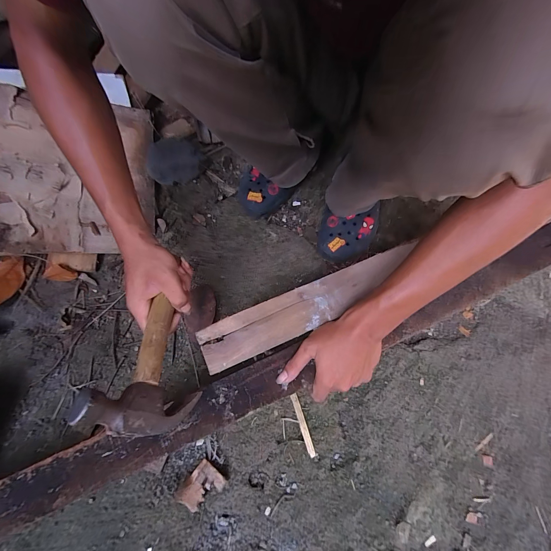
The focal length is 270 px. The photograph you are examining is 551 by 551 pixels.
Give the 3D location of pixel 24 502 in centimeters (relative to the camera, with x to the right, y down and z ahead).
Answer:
(-29.8, 26.9, 32.2)

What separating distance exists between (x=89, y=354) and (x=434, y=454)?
1.970 ft

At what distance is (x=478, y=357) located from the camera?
0.48 meters

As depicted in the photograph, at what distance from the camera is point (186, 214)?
584 mm

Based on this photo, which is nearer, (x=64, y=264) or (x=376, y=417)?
(x=376, y=417)

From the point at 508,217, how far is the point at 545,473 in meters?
0.44

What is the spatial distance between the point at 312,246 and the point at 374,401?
1.000 feet

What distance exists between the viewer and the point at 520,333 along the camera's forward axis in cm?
49.6

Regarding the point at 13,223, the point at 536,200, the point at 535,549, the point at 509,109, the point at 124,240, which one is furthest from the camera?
the point at 13,223

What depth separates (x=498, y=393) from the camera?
1.505 feet

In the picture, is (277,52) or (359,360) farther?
(359,360)

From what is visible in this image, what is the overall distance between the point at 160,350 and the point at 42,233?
0.38 m

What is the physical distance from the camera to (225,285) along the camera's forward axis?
531 millimetres

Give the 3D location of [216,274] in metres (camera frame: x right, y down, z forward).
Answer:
(-0.117, -0.002, 0.541)

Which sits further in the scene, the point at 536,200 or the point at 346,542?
the point at 346,542

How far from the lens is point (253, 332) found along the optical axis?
1.252 ft

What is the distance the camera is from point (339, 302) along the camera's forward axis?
401 mm

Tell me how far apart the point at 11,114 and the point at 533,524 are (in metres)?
1.11

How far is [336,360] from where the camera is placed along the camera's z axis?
347 mm

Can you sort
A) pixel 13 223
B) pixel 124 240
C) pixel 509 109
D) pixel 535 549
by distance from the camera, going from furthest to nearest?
pixel 13 223 → pixel 535 549 → pixel 124 240 → pixel 509 109

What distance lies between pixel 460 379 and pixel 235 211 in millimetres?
527

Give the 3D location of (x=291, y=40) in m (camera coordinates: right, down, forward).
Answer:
(0.016, -0.225, 0.259)

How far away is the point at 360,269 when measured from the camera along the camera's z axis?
416 mm
